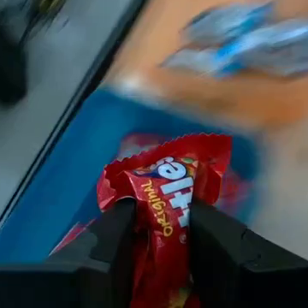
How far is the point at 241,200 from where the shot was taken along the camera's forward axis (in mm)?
241

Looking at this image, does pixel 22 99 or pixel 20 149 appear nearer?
pixel 20 149

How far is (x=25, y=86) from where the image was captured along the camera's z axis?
222.5cm

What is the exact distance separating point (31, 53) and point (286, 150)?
2.692 metres

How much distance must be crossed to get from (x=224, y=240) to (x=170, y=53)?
30.6cm

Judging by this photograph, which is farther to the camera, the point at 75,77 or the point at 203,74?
the point at 75,77

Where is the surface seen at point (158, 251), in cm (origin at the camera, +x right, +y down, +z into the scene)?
(0.1, 2.9, 8.2)

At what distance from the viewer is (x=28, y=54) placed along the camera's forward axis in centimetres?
246.4

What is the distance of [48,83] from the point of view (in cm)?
209.1

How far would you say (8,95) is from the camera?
2.176m

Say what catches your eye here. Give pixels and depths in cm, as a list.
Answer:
- shiny red candy [167,192]: 9.2 cm

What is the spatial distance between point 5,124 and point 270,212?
2.297 metres

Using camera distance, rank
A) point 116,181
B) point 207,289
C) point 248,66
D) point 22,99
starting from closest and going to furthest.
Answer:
1. point 207,289
2. point 116,181
3. point 248,66
4. point 22,99

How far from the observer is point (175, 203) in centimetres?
9.0

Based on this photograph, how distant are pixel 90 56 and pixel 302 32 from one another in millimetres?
1912

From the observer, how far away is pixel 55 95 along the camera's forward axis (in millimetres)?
1981

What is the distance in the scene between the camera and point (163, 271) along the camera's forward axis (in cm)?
8.3

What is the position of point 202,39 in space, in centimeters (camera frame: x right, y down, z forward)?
(5.2, -12.6, 31.0)
